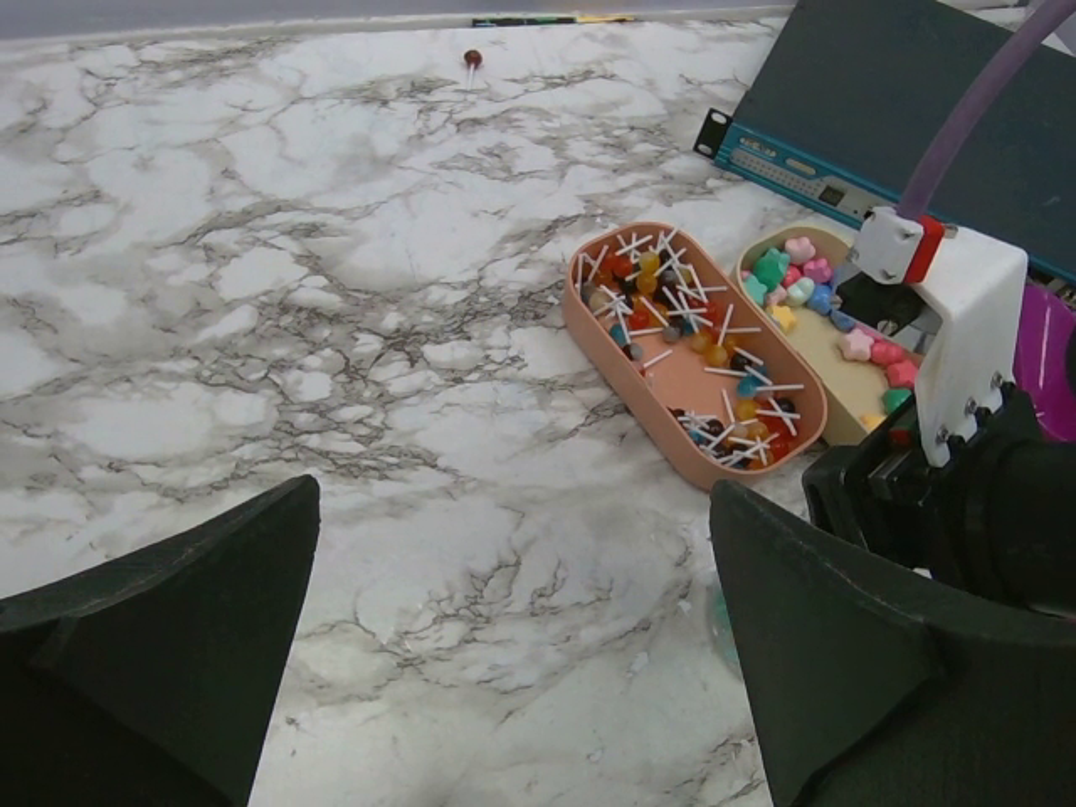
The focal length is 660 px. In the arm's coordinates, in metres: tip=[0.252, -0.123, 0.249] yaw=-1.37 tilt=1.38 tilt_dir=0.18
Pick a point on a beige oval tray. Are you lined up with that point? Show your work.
Beige oval tray: pixel (675, 385)
Where the gripper would land, going straight down: (476, 656)
Gap right in the picture ≈ 0.123 m
Gap up in the picture ≈ 0.174 m
Picture right, in the arm's axes = (cos(yaw), sin(yaw)) = (cos(-1.37), sin(-1.37)) = (0.199, -0.980)
Picture up, in the arm's axes = (-sin(yaw), cos(yaw)) = (0.980, 0.199)
Move = gap right × picture right + gap up × picture up = 0.123 × (0.199, -0.980) + 0.174 × (0.980, 0.199) = (0.195, -0.086) m
New position = tip + move = (0.252, -0.123) + (0.195, -0.086) = (0.447, -0.209) m
Distance to move = √(0.195² + (-0.086)²) = 0.213 m
Lined up (within 0.02 m)? 0.213 ≥ 0.02, so no
